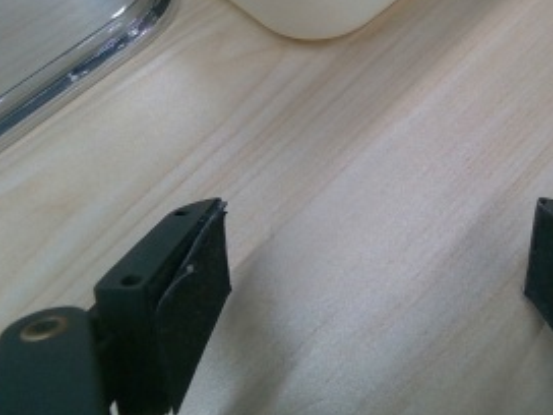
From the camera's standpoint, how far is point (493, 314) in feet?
0.320

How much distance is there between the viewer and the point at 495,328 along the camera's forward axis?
0.316ft

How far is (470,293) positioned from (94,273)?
0.096m

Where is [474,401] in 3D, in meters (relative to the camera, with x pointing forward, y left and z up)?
(0.091, -0.043, -0.042)

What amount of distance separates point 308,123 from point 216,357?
0.068 metres

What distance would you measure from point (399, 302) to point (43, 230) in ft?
0.324

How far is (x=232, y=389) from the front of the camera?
0.339ft

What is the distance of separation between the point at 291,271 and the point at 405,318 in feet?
0.099

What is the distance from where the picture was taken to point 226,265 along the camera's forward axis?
10.0 cm

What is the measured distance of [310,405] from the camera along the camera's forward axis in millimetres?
98

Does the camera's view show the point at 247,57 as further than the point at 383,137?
Yes

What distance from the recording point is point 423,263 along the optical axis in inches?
4.17

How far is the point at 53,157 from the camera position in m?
0.142

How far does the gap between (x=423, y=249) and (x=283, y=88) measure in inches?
2.59

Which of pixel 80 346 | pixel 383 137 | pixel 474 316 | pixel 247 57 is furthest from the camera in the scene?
pixel 247 57

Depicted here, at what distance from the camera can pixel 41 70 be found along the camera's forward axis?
15.7cm

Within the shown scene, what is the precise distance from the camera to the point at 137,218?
0.128 meters

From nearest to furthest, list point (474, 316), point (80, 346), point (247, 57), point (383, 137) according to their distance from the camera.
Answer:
point (80, 346), point (474, 316), point (383, 137), point (247, 57)

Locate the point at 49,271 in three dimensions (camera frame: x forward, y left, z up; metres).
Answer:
(0.126, 0.059, -0.017)

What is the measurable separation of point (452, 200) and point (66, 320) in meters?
0.089

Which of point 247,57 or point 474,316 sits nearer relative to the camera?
point 474,316

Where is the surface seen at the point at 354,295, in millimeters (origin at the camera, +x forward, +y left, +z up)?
(106, -19, -21)
